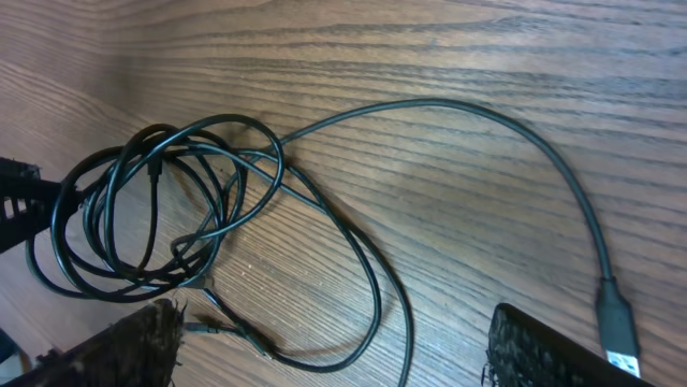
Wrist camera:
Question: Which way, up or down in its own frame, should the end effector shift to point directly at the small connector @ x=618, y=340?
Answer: Down.

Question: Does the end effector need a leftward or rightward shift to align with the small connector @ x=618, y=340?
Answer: Right.

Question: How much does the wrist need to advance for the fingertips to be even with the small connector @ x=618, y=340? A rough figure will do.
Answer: 5cm.

